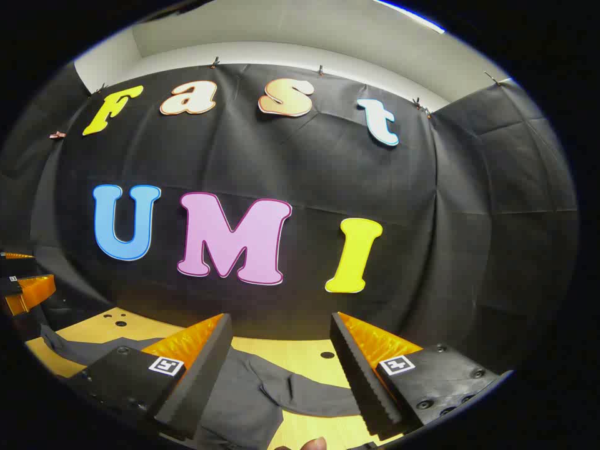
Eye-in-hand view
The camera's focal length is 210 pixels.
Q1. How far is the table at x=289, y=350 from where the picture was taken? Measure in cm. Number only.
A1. 63.8

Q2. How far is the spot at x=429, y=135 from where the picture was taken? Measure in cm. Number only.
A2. 88.3

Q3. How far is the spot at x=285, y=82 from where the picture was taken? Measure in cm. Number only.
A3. 70.5

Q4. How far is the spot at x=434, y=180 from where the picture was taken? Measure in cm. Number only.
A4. 85.9

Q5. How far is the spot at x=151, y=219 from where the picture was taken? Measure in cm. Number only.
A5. 55.5

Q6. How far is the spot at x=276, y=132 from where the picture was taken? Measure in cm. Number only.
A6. 68.3

